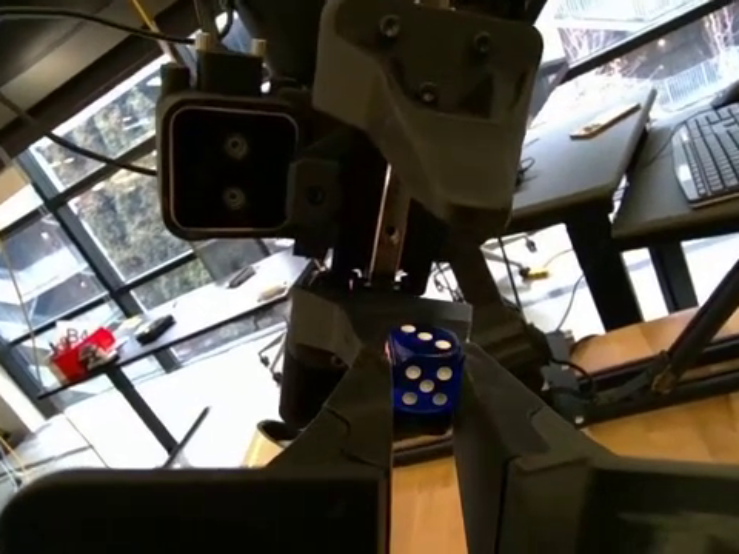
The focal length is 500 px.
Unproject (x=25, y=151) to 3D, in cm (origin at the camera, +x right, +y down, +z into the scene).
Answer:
(-257.3, -93.8, 363.5)

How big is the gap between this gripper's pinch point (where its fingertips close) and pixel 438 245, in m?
0.091

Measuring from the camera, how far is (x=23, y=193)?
3813mm

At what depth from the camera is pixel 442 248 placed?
0.642ft

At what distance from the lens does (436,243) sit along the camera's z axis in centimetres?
19.3

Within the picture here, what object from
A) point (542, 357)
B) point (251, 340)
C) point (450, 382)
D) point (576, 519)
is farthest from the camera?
point (251, 340)

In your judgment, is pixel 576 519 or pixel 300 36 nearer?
pixel 576 519

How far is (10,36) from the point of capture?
2984 mm

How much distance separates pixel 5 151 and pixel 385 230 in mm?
4413

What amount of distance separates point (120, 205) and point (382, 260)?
419.0 cm

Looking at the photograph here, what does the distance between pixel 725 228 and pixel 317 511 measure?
112.2 cm

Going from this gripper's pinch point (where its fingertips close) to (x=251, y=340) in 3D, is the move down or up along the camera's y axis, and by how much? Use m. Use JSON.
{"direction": "down", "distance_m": 0.489}

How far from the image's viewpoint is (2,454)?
433.7 centimetres

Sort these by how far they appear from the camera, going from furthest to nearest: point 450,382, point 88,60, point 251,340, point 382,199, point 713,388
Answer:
point 251,340
point 88,60
point 713,388
point 382,199
point 450,382

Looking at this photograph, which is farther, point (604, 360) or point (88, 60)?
point (88, 60)

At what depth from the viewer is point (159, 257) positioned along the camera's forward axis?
13.096 feet

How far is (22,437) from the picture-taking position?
4440mm

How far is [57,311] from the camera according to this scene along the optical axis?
424.0 centimetres

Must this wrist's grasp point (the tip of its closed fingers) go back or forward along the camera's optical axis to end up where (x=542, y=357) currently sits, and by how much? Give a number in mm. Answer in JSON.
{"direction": "forward", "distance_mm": 629}

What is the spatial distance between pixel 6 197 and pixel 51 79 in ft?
4.020

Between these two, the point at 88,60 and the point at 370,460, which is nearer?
the point at 370,460

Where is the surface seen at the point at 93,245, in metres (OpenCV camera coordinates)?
(-2.263, -0.257, 4.002)

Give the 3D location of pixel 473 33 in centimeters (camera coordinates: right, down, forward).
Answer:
(3.3, -7.7, 15.8)

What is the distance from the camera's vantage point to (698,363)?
0.659 metres

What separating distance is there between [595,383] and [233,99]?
68.1 cm

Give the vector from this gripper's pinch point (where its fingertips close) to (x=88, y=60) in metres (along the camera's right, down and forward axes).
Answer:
(-1.785, -1.388, 2.983)

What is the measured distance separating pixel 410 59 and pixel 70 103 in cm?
389.2
